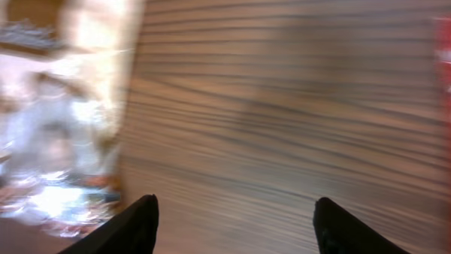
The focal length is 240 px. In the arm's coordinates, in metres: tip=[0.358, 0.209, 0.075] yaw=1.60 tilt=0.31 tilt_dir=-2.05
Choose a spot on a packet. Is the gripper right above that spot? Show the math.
Packet: pixel (69, 23)
Spot straight below the gripper: (270, 137)
Error right in the image ≈ -0.147 m
Error up in the image ≈ 0.077 m
Image right, in the arm's axes = (cos(yaw), sin(yaw)) = (cos(1.60), sin(1.60)) = (-0.029, 1.000)
Image up, in the arm's axes = (-sin(yaw), cos(yaw)) = (-1.000, -0.029)
Move = error right × image right + error up × image up = -0.147 × (-0.029, 1.000) + 0.077 × (-1.000, -0.029) = (-0.073, -0.149) m
Target = tip + move = (0.358, 0.209) + (-0.073, -0.149) = (0.285, 0.060) m
Distance to move = √((-0.073)² + (-0.149)²) = 0.166 m
Lined up (within 0.02 m)? 0.166 ≥ 0.02, so no
